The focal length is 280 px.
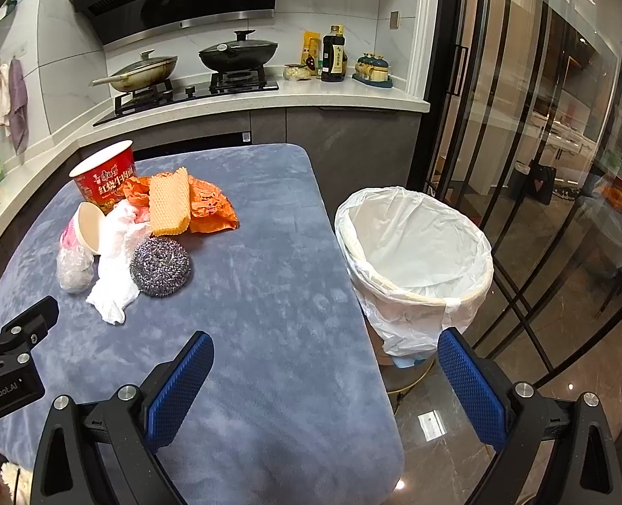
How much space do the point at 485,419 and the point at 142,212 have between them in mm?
416

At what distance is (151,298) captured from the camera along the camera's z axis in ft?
0.97

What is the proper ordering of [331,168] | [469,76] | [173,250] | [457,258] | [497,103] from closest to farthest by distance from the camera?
1. [173,250]
2. [457,258]
3. [497,103]
4. [469,76]
5. [331,168]

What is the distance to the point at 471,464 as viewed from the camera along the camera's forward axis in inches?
25.96

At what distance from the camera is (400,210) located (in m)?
0.50

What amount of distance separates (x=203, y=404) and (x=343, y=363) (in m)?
0.14

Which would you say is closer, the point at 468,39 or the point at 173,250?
the point at 173,250

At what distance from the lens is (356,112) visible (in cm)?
87.2

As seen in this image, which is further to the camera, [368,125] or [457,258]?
[368,125]

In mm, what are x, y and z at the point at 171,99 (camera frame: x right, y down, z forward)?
(-541, -584, 846)

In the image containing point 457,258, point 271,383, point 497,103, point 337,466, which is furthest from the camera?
point 497,103

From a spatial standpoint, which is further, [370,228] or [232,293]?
[370,228]

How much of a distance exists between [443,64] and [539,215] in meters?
0.67

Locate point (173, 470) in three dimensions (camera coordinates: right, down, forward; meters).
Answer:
(-0.124, 0.187, 0.162)

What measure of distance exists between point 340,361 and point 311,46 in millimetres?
1386

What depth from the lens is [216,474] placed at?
0.17 m

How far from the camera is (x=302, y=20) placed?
1008 mm

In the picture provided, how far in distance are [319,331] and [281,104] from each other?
30.67 inches

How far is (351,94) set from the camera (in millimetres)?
841

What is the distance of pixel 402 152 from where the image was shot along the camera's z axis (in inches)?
39.78

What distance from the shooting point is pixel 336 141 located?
3.084 feet

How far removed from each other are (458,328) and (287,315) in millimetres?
247

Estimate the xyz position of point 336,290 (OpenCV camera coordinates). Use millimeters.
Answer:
(30, 44, 321)
